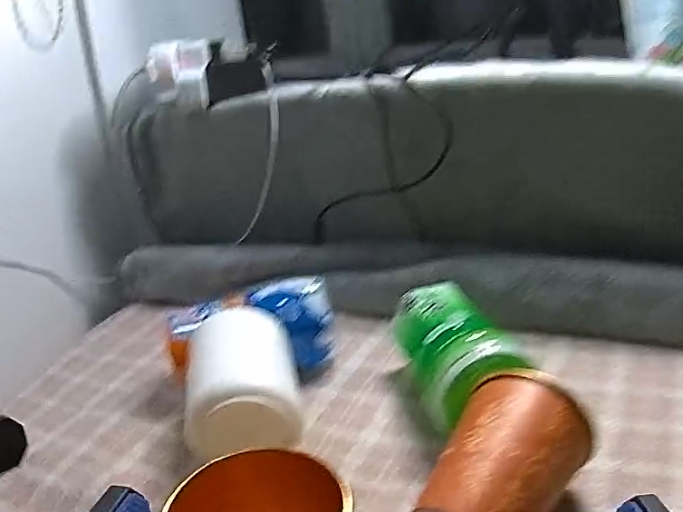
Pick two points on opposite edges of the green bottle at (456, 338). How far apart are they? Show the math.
Actual span ≈ 5.6 cm
Edge pixels: (412, 373), (486, 317)
Span in the image = √((486 − 412)² + (373 − 317)²) = 93 px
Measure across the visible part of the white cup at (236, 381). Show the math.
Actual span ≈ 6.6 cm
Edge pixels: (187, 389), (296, 373)
Span in the image = √((296 − 187)² + (389 − 373)²) = 110 px
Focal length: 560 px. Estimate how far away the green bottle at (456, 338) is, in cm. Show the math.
Depth = focal length × actual span / span in the image = 560 × 5.6 / 93 = 33.7 cm
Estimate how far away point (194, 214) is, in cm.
57.3
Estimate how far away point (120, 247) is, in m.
0.63
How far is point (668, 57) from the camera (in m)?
0.41
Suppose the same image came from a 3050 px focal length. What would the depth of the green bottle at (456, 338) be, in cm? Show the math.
Depth = focal length × actual span / span in the image = 3050 × 5.6 / 93 = 183.7 cm
